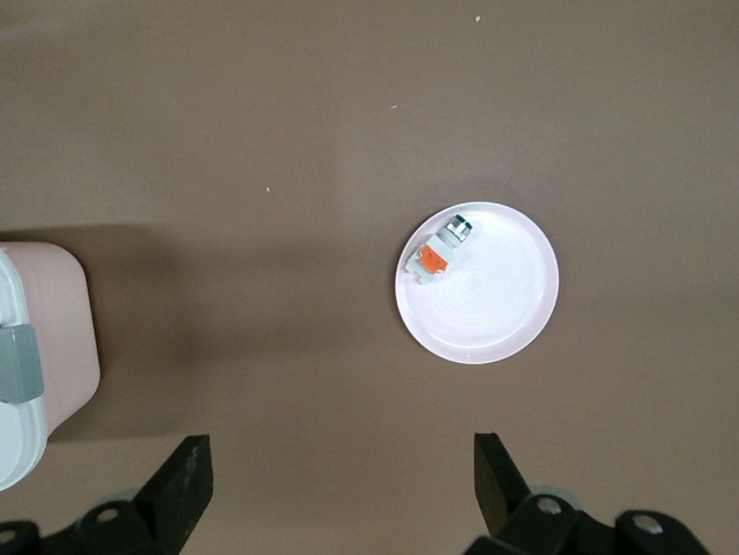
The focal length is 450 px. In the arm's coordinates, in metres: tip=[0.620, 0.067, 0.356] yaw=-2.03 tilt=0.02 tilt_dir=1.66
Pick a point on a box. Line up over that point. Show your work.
Box: pixel (36, 359)
Where the gripper would land: (364, 292)
Error right in the picture ≈ -0.280 m
Error up in the picture ≈ -0.032 m
Picture right, in the arm's axes = (cos(yaw), sin(yaw)) = (cos(-2.03), sin(-2.03)) = (-0.443, -0.896)
Picture up, in the arm's axes = (-sin(yaw), cos(yaw)) = (0.896, -0.443)
Move = error right × picture right + error up × picture up = -0.280 × (-0.443, -0.896) + (-0.032) × (0.896, -0.443) = (0.095, 0.265) m
Target = tip + move = (0.620, 0.067) + (0.095, 0.265) = (0.715, 0.332) m
Distance to move = √(0.095² + 0.265²) = 0.282 m
Lined up to begin with (within 0.02 m)? 0.282 ≥ 0.02, so no
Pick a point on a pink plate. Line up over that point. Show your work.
Pink plate: pixel (497, 301)
Where the gripper would land: (364, 292)
Error right in the picture ≈ 0.153 m
Error up in the picture ≈ -0.012 m
Picture right, in the arm's axes = (cos(yaw), sin(yaw)) = (cos(-2.03), sin(-2.03)) = (-0.443, -0.896)
Picture up, in the arm's axes = (-sin(yaw), cos(yaw)) = (0.896, -0.443)
Move = error right × picture right + error up × picture up = 0.153 × (-0.443, -0.896) + (-0.012) × (0.896, -0.443) = (-0.079, -0.132) m
Target = tip + move = (0.620, 0.067) + (-0.079, -0.132) = (0.541, -0.065) m
Distance to move = √((-0.079)² + (-0.132)²) = 0.154 m
Lined up to begin with (within 0.02 m)? 0.154 ≥ 0.02, so no
